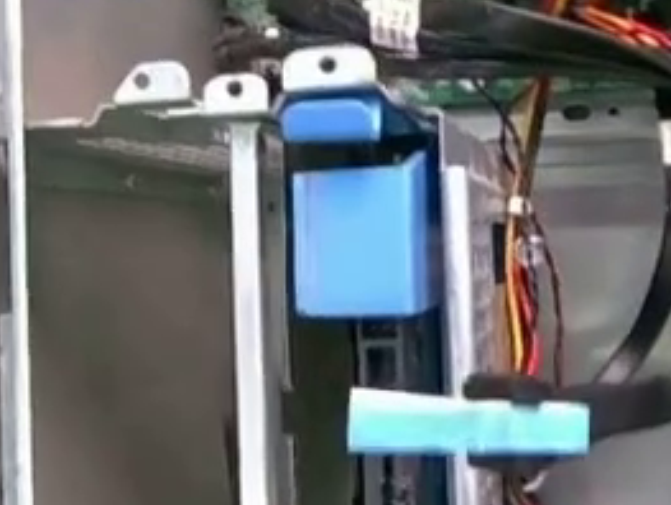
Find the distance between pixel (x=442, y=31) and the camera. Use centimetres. Depth: 24.8 cm.
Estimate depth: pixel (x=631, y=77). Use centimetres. Estimated at 24.7 cm.
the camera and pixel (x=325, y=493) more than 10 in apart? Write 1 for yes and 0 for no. 0
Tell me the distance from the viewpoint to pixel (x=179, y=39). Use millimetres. Somewhere near 306 mm.
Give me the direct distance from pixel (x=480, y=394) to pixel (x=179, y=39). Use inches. Roughly 7.5 in.
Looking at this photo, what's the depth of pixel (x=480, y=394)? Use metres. It's roughly 0.148 m from the lens.
